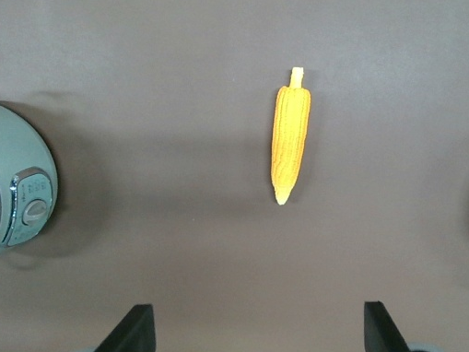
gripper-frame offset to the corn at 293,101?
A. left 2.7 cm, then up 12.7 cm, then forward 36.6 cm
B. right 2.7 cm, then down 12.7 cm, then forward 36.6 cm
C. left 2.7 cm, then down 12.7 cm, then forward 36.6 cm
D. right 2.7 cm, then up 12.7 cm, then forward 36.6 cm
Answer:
D.
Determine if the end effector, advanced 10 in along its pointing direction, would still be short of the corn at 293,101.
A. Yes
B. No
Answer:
A.
